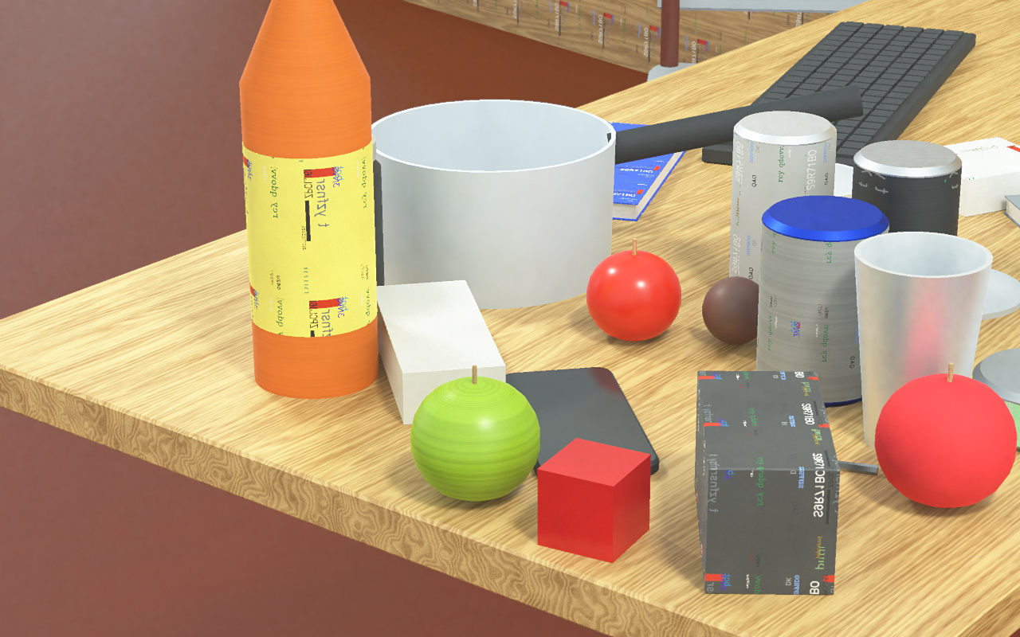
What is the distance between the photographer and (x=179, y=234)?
13.514 ft

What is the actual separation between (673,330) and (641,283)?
0.06 meters

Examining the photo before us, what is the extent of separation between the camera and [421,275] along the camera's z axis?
149.0cm

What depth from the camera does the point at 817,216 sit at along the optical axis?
51.78 inches

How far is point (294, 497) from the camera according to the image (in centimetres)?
125.9

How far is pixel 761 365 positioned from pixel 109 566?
1.73m

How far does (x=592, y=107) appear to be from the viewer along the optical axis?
192.6cm

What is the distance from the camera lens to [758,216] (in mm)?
1445

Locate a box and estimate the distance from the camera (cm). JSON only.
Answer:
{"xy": [765, 483], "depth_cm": 109.5}

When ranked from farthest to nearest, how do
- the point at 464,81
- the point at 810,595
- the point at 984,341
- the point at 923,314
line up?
the point at 464,81 > the point at 984,341 > the point at 923,314 > the point at 810,595

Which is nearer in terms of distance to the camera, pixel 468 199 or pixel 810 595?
pixel 810 595

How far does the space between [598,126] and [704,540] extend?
1.626 ft

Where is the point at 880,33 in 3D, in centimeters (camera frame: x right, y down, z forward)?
(34.4, -26.5, 209.2)

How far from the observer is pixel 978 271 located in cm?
121.9

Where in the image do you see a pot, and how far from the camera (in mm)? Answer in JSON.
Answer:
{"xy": [527, 210], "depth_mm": 1461}

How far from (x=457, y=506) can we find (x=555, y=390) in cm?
14.9

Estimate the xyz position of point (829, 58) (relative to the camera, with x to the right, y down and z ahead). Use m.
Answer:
(0.286, -0.233, 2.019)

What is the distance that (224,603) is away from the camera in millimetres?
2817

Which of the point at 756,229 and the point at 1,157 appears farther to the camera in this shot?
the point at 1,157
